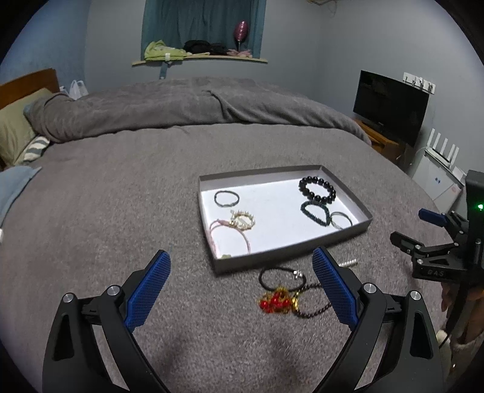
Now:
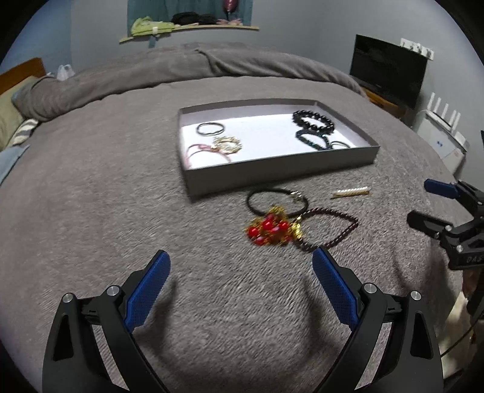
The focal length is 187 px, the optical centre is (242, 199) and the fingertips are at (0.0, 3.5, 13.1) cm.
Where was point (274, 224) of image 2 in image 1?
[279, 298]
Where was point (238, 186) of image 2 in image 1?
[252, 265]
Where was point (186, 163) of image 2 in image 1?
[210, 241]
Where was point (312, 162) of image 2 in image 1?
[312, 245]
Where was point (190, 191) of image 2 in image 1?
[216, 270]
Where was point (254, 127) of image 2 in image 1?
[265, 197]
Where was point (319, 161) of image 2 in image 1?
[318, 242]
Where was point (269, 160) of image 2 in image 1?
[279, 249]
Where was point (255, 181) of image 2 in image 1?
[266, 261]
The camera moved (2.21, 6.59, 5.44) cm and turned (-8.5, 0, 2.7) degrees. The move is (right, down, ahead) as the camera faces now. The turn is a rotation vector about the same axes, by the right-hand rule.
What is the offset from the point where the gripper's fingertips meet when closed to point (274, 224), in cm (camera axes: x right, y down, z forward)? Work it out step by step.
Same point in image 1: (279, 298)
Lens distortion: too large to triangulate
Depth ≈ 15.6 cm
Right of the camera = (x − centre x) × depth ÷ focal length = (274 − 242) × 15.6 ÷ 187 = 2.7 cm
Down from the camera = (y − centre y) × depth ÷ focal length = (224 − 199) × 15.6 ÷ 187 = 2.1 cm
Offset = (right, down, depth) − fingertips = (2.7, 2.1, 15.6) − (0.0, 3.5, 13.1) = (2.7, -1.4, 2.5) cm
Between the fingers? no
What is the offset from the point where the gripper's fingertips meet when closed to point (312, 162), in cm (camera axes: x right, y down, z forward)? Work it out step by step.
Same point in image 1: (312, 245)
Lens distortion: too large to triangulate
Depth ≈ 20.3 cm
Right of the camera ≈ 8.1 cm
Down from the camera ≈ -4.3 cm
Offset = (right, down, depth) − fingertips = (8.1, -4.3, 20.3) − (0.0, 3.5, 13.1) = (8.1, -7.8, 7.2) cm
Between the fingers? no
